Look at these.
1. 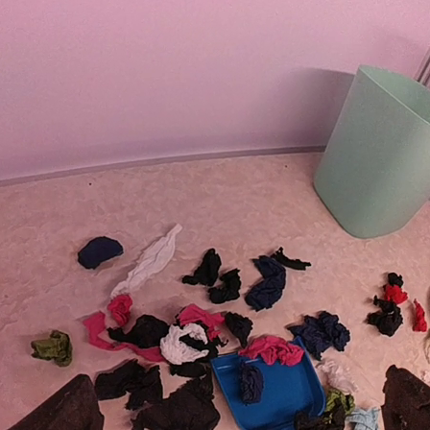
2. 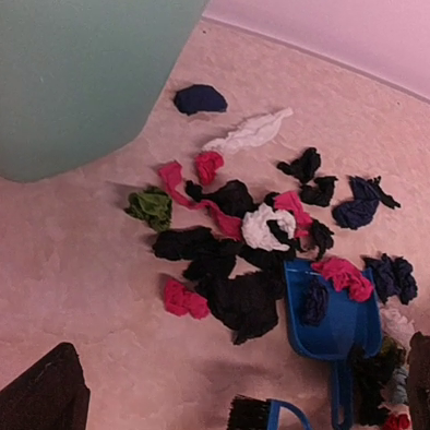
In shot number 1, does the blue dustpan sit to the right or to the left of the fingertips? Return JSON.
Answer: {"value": "right"}
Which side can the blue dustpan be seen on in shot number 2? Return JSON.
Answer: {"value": "right"}
